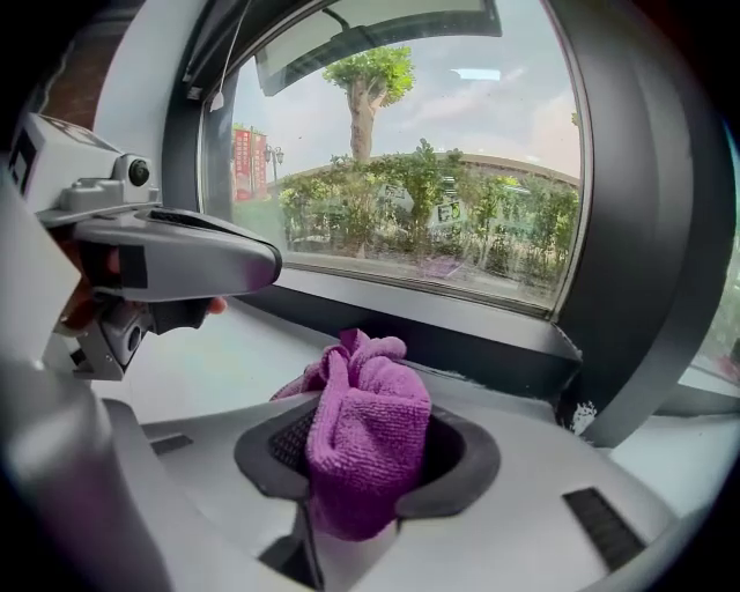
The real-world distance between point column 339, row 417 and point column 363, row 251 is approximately 210 mm.
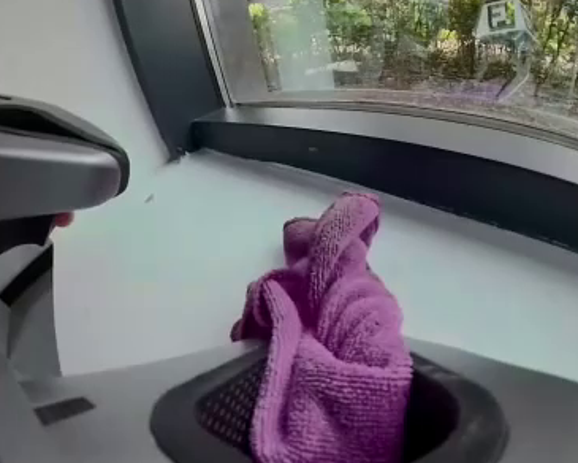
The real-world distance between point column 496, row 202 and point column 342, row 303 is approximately 135 mm.
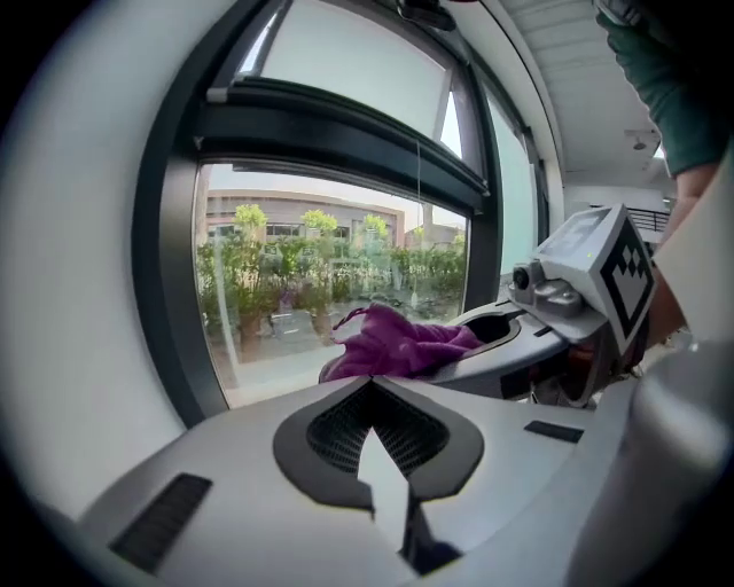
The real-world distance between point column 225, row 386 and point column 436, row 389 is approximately 435 mm.
